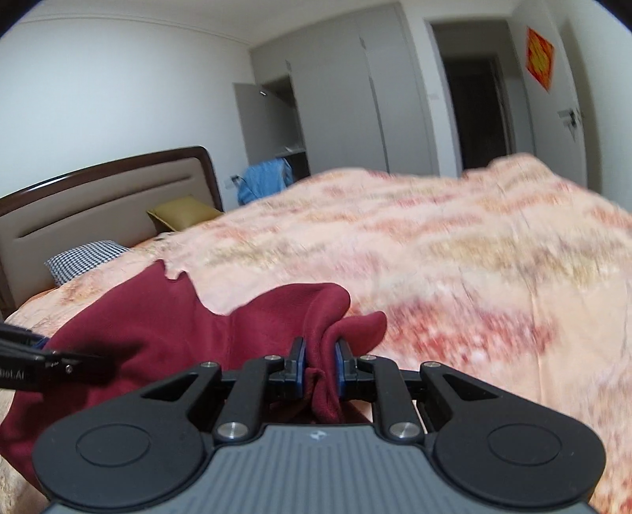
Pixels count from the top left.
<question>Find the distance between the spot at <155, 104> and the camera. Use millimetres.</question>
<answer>Somewhere near 1792 mm.</answer>
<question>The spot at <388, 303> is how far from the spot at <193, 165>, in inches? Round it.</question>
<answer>Straight line: 84 in.</answer>
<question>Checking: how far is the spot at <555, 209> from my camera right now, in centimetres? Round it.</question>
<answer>Roughly 45 cm from the viewpoint.</answer>
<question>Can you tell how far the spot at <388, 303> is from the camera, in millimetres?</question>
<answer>Roughly 320 mm from the viewpoint.</answer>
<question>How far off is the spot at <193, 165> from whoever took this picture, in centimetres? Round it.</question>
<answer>Around 197 cm.</answer>
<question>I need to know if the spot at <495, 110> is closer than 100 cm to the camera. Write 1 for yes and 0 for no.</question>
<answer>0</answer>
